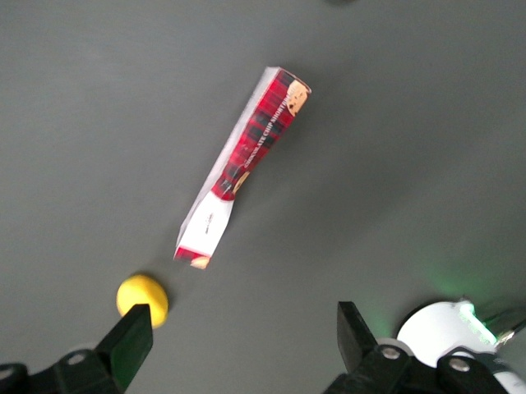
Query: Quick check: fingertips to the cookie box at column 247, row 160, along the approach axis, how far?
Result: 22.2cm
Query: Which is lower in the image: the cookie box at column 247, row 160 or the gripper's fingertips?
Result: the gripper's fingertips
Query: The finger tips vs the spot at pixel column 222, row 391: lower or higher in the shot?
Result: higher
